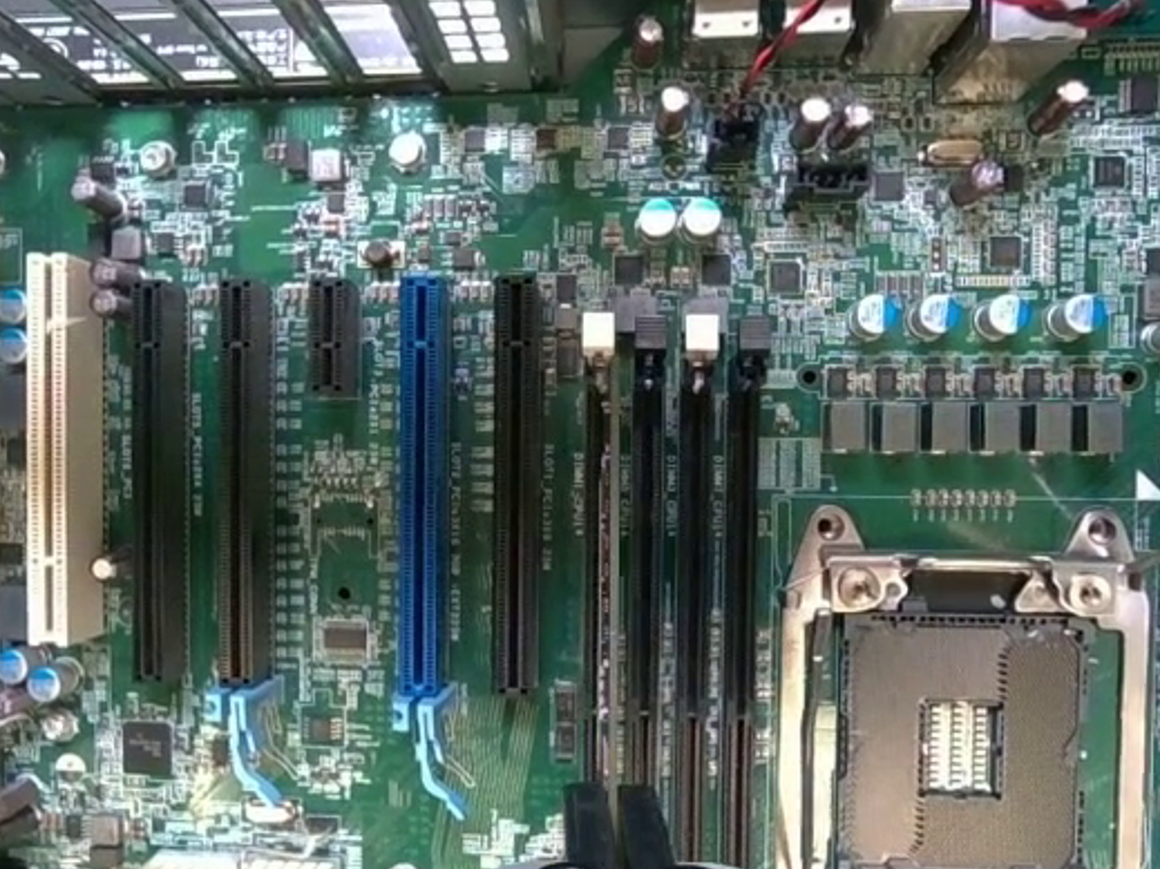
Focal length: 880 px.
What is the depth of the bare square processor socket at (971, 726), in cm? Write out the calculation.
Actual span ≈ 7.7 cm
Edge pixels: (778, 724), (1144, 729)
Span in the image = √((1144 − 778)² + (729 − 724)²) = 366 px
Depth = focal length × actual span / span in the image = 880 × 7.7 / 366 = 18.5 cm
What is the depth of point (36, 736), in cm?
20.7
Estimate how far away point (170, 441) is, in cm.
19.8
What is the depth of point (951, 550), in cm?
18.8
